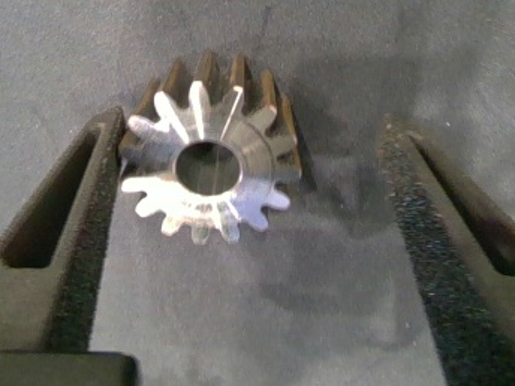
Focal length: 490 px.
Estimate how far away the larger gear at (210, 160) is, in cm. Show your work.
Real size ≈ 4.4 cm
Endpoints: (206, 53), (213, 229)
Size in pixels = sqrt((213 - 206)^2 + (229 - 53)^2) = 176 px
Depth = focal length * real size / size in pixels = 490 * 4.4 / 176 = 12.2 cm
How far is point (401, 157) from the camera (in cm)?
10.7
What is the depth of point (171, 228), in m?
0.117
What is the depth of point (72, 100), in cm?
13.4
